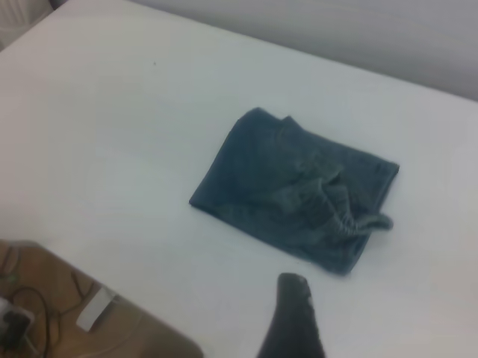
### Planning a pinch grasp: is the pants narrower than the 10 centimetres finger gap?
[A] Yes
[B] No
[B]

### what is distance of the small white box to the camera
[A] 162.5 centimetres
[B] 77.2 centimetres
[A]

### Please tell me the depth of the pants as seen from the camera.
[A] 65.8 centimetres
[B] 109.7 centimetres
[A]

